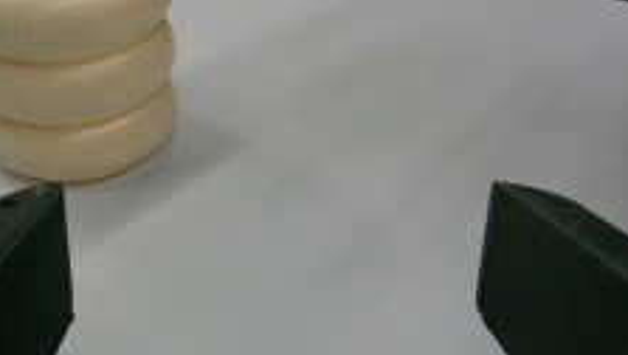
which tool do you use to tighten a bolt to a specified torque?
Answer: A torque wrench
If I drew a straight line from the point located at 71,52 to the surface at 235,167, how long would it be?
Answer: Around 102 millimeters.
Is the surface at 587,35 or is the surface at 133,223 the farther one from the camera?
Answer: The surface at 587,35 is the more distant one.
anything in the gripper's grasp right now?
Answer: No, the fingers are open with nothing between them.
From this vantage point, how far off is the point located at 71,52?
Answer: About 236 millimeters from the camera.
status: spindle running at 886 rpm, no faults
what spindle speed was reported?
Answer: 886 rpm
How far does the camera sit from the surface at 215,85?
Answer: Approximately 366 millimeters.
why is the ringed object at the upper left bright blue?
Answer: It's not blue, it's cream.
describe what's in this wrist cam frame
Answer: A cream-coloured object with stacked rounded rings sits at the upper left of a plain pale grey surface, with two dark gripper fingers at the lower edges.
